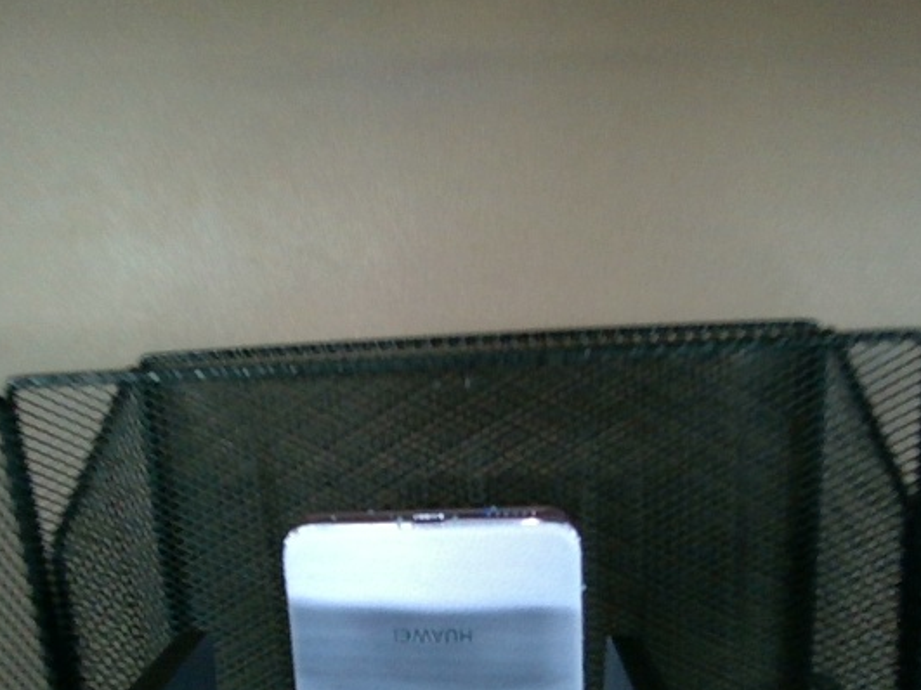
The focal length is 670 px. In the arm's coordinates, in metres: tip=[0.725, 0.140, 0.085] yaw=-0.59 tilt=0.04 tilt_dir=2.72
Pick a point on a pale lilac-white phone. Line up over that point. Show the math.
Pale lilac-white phone: at (431, 683)
Spot straight below the gripper: (417, 648)
Offset right in the picture ≈ 0.003 m
Offset up in the picture ≈ -0.010 m
Picture right, in the arm's axes = (cos(yaw), sin(yaw)) = (cos(-0.59), sin(-0.59)) = (0.831, -0.556)
Picture up, in the arm's axes = (-sin(yaw), cos(yaw)) = (0.556, 0.831)
Move = offset right × picture right + offset up × picture up = 0.003 × (0.831, -0.556) + (-0.010) × (0.556, 0.831) = (-0.003, -0.010) m
Target = tip + move = (0.725, 0.140) + (-0.003, -0.010) = (0.722, 0.130) m
Length of the move = √((-0.003)² + (-0.010)²) = 0.010 m
Already lined up (within 0.02 m)? 0.010 < 0.02, so yes
